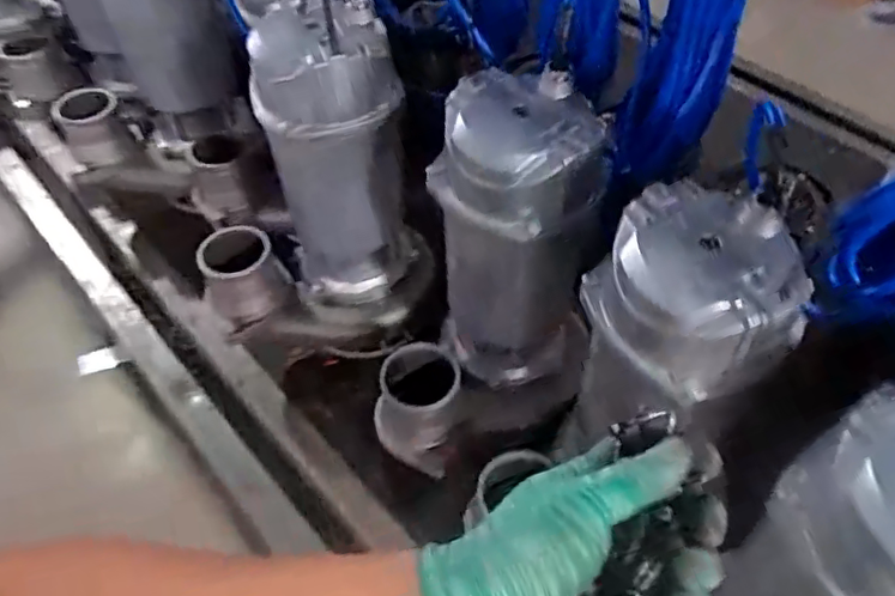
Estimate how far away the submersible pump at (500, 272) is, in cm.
59.1
